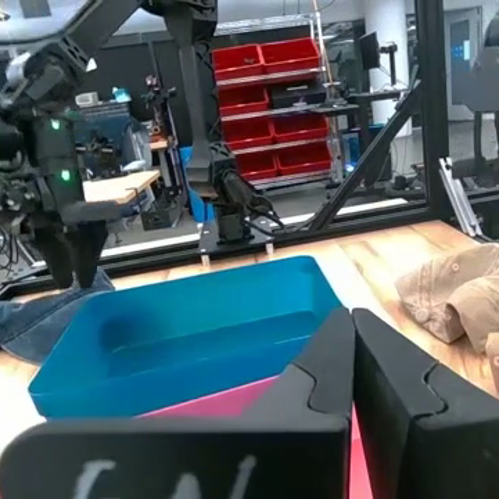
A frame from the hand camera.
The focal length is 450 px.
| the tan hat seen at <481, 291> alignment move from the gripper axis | right by 14.1cm / down by 11.3cm |
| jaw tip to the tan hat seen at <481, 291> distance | 32.4cm |
